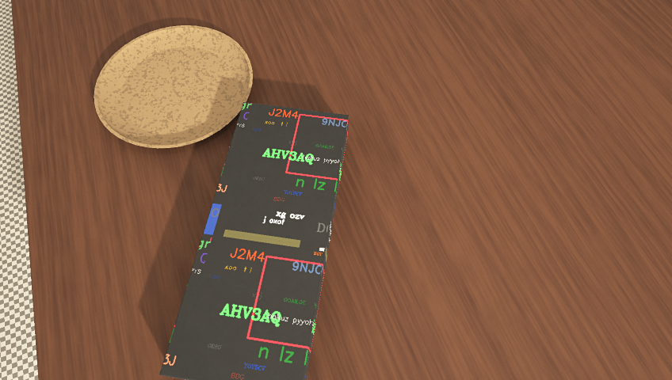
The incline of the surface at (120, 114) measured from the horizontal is 17°.
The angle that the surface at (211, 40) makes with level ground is 25°.
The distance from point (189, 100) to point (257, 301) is 20.1cm.
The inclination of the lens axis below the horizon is 63°.
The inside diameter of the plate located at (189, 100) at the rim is 13.4cm.
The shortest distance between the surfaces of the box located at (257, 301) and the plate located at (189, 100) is 0.7cm.
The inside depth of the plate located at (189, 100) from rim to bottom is 0.9cm.
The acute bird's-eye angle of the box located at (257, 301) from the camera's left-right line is 81°.
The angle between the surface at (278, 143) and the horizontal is 0°.
